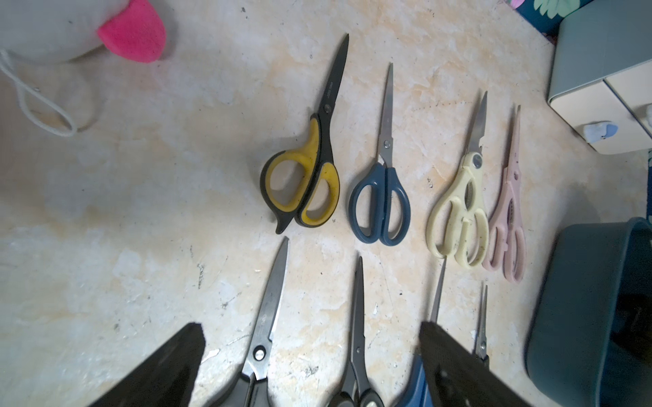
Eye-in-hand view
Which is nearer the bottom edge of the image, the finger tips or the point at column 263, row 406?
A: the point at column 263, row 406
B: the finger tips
A
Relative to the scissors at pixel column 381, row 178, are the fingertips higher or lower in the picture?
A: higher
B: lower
B
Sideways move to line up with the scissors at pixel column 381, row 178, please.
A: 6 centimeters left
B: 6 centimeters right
B
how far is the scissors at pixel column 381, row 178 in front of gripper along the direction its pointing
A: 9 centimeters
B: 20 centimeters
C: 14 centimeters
C
